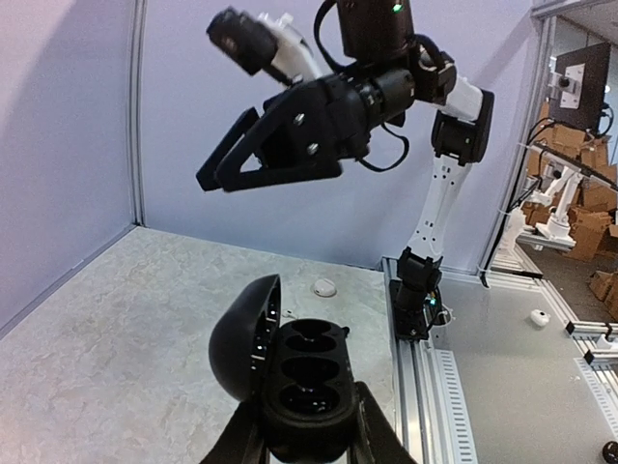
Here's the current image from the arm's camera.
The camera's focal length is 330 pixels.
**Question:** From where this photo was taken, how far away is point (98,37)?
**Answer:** 582 mm

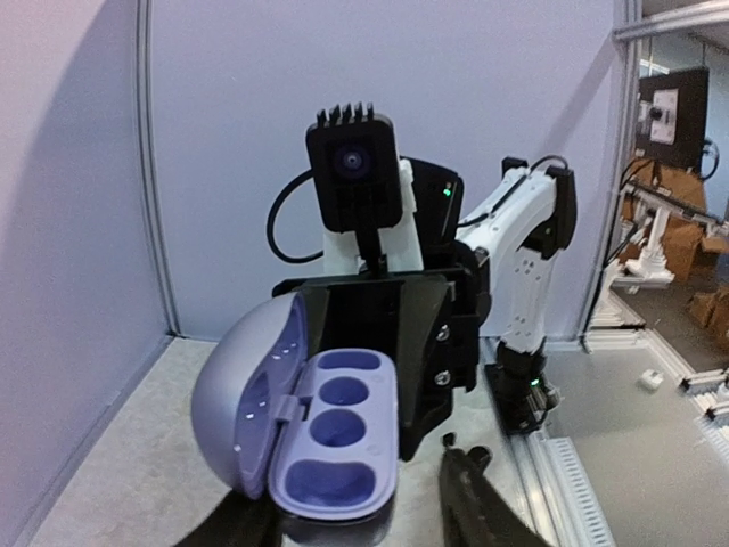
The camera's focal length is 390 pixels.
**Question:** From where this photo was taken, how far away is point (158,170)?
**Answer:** 768 mm

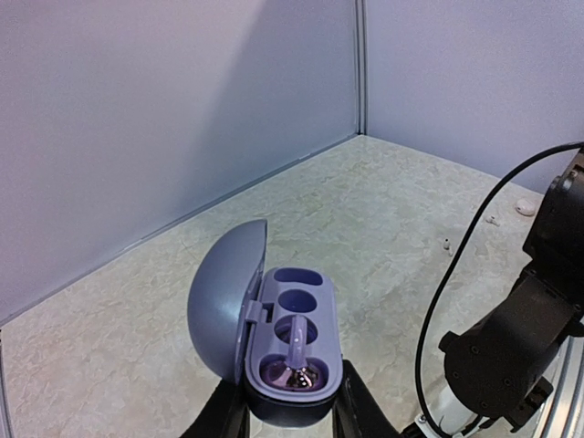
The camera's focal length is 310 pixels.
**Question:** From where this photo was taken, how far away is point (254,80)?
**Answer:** 678 mm

